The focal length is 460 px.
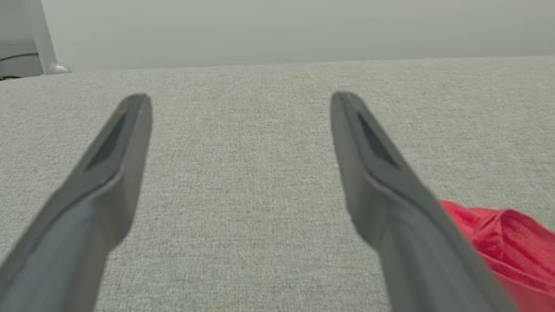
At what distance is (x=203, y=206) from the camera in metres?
0.302

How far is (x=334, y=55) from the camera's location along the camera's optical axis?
711mm

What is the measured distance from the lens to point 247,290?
0.258m

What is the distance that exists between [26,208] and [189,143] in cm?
12.3

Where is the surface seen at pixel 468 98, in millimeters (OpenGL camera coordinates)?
(164, 51, -407)

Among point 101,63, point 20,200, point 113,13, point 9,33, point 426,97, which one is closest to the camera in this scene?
point 20,200

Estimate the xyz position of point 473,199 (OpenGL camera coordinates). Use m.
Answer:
(0.122, -0.026, -0.307)

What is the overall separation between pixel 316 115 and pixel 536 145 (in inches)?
6.28

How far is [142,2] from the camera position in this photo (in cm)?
65.2

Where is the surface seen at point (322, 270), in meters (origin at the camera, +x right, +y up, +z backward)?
(0.024, -0.061, -0.267)

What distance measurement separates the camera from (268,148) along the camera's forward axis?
347 millimetres

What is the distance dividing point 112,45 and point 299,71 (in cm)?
39.0

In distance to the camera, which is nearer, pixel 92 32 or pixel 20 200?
pixel 20 200

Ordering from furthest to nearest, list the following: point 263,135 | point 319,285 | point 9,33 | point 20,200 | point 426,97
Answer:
1. point 9,33
2. point 426,97
3. point 263,135
4. point 20,200
5. point 319,285

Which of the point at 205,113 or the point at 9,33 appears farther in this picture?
the point at 9,33

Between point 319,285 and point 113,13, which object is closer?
point 319,285

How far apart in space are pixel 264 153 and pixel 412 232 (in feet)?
0.869

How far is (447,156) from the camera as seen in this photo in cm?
33.9

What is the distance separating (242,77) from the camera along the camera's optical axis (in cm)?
45.0

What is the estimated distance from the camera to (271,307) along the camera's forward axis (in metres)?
0.250

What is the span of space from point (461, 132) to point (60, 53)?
2.070 ft

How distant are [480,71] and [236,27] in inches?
14.08

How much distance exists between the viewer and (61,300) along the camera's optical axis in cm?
6.4
